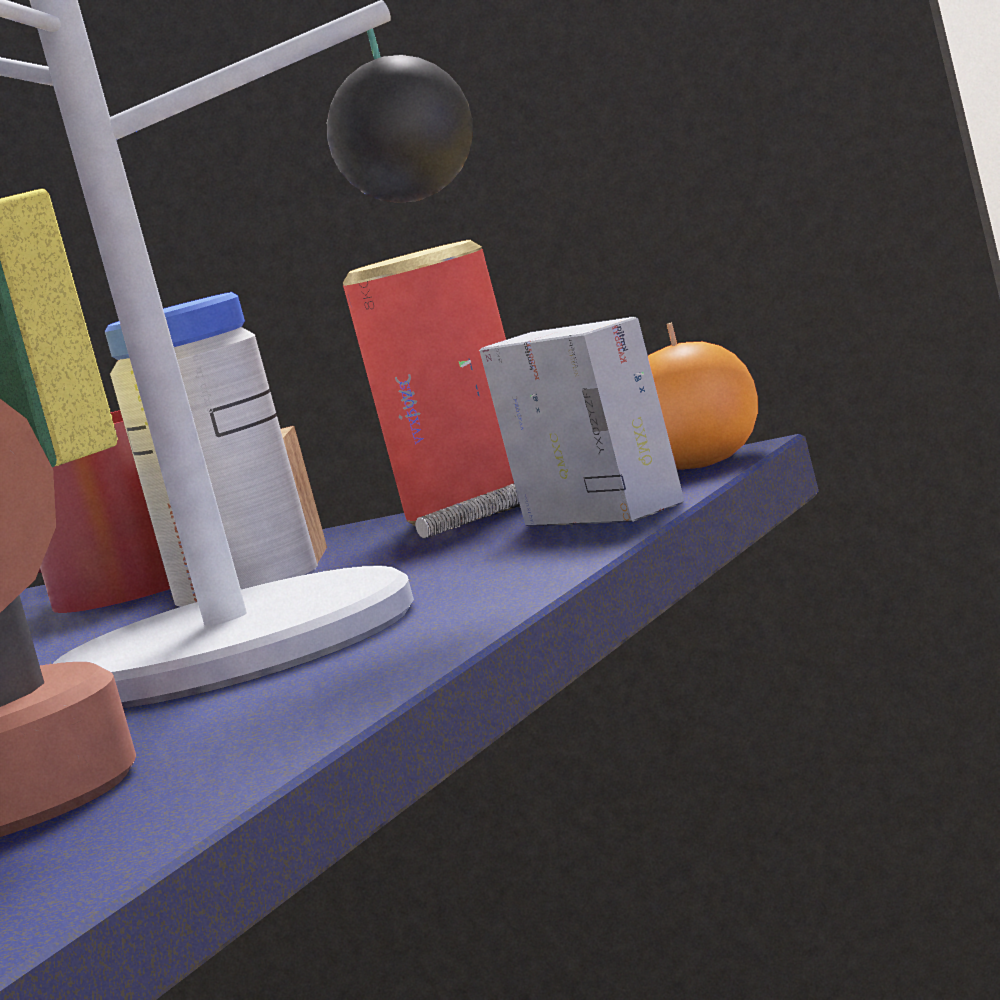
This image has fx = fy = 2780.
### The ball @ <399, 129> — depth?
1.054 m

### The can @ <432, 372> — depth?
1.253 m

### The box @ <582, 424> — depth?
1.145 m

### The jar @ <227, 446> — depth?
1.170 m

### The surface at <286, 569> — depth?
1.183 m

### The surface at <378, 630> — depth?
1.031 m

### For the log: distance between the can @ <432, 372> and the jar @ <227, 446>?
0.123 m

### The surface at <89, 588> vs the surface at <151, 849>, which is nearer the lens?
the surface at <151, 849>

